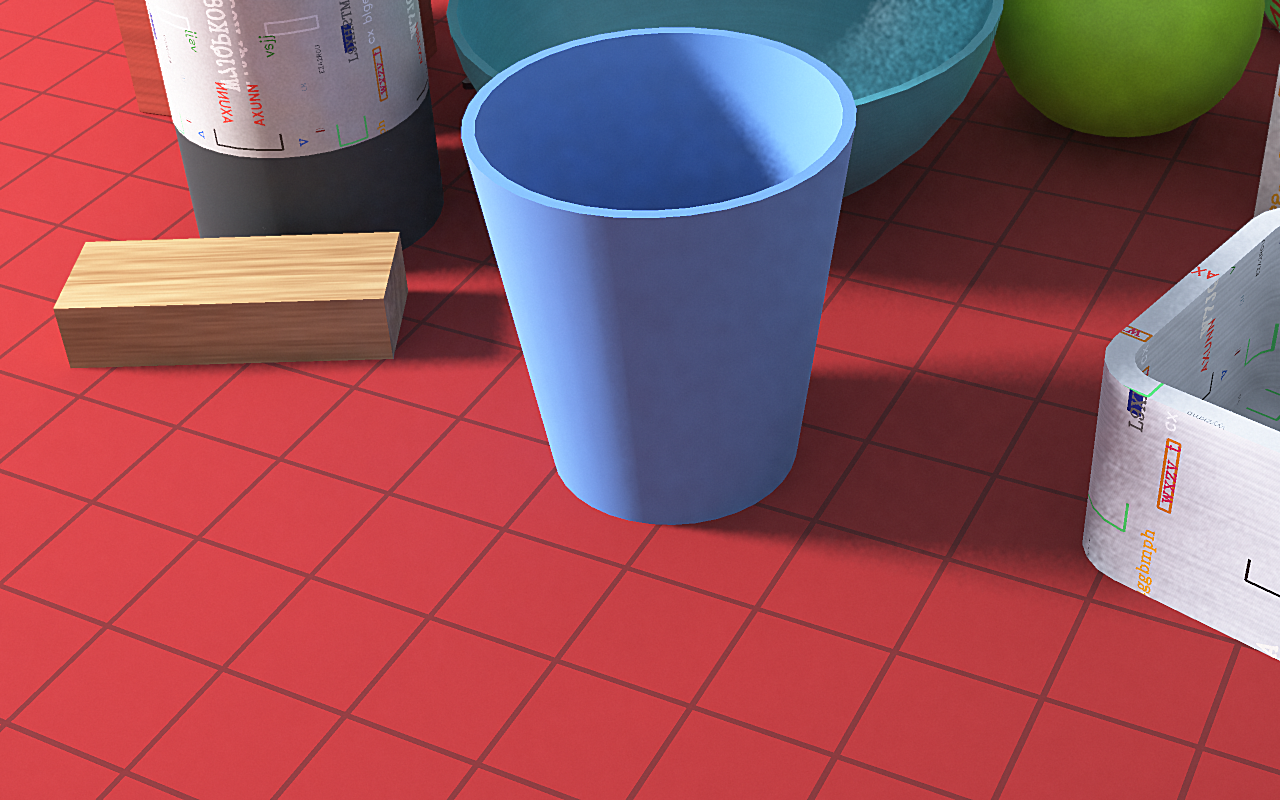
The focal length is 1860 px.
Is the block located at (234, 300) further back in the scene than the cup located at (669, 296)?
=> Yes.
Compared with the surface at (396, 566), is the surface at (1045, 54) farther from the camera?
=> Yes.
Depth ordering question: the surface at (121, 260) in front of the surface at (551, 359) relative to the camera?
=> No.
